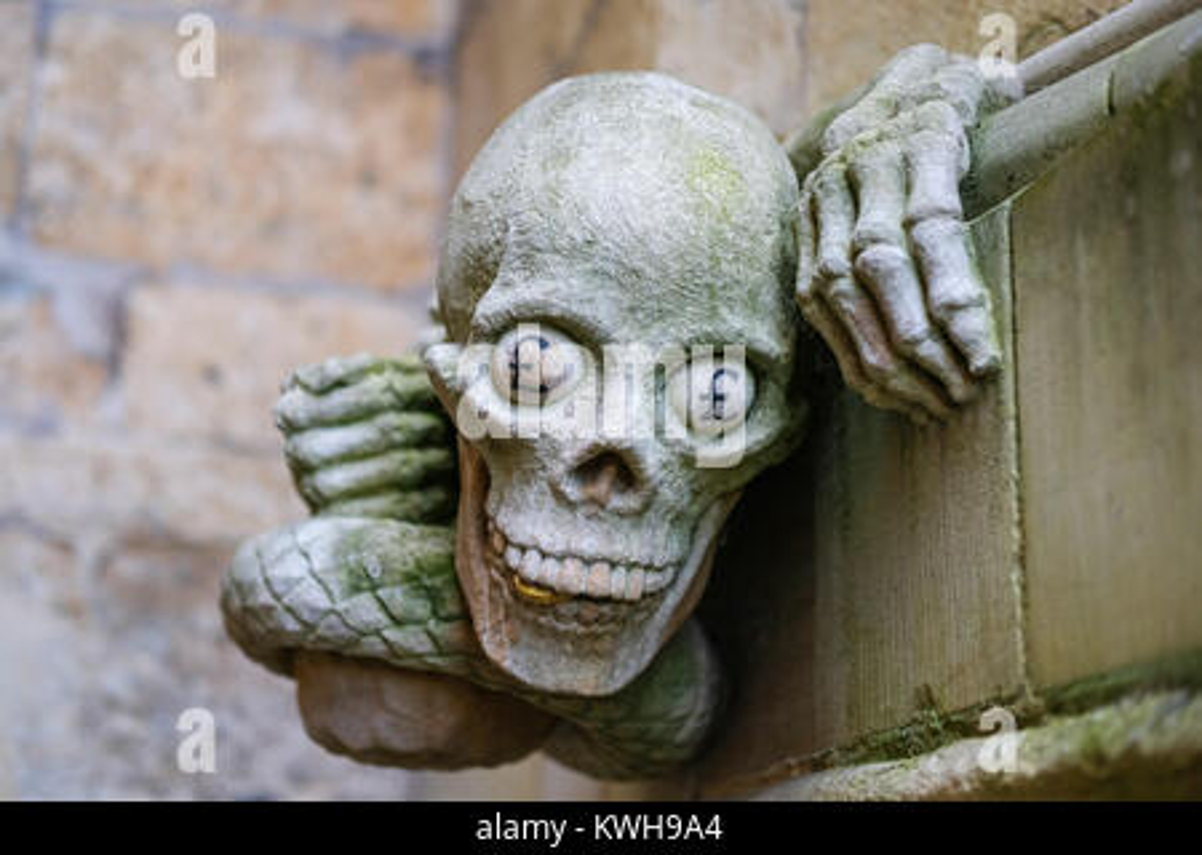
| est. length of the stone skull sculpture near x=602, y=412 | 0.42 m |
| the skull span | 0.28 m |
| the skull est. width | 0.16 m |
